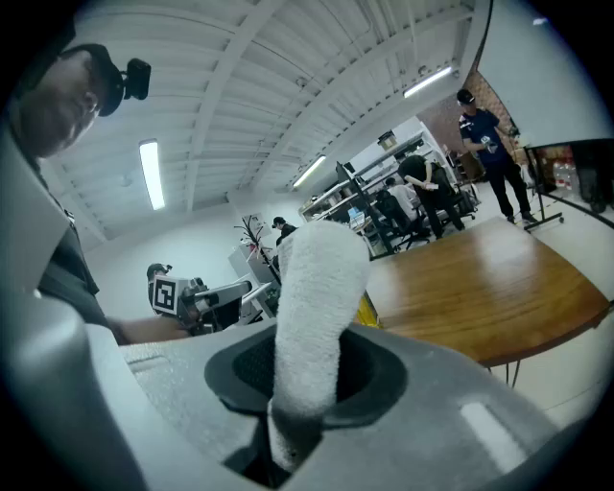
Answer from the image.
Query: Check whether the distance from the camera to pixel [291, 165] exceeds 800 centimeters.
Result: nope
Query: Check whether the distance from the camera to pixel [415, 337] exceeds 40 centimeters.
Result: nope
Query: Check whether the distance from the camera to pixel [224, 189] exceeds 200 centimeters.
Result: yep
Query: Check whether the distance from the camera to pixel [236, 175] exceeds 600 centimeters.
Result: nope
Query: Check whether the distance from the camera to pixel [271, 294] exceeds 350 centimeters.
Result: nope
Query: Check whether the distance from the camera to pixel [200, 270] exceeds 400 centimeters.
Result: nope
